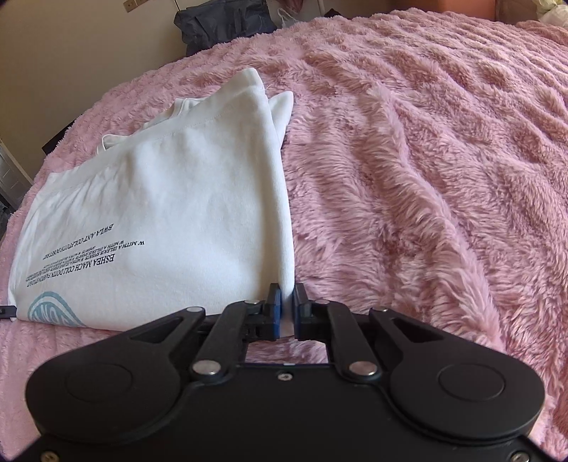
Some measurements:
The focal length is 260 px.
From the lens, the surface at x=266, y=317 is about 99 mm away.
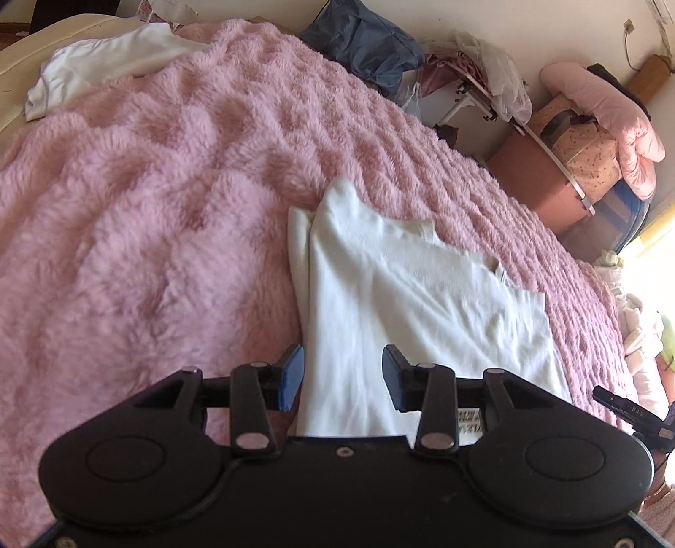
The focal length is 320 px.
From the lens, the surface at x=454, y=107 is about 1325 mm away.
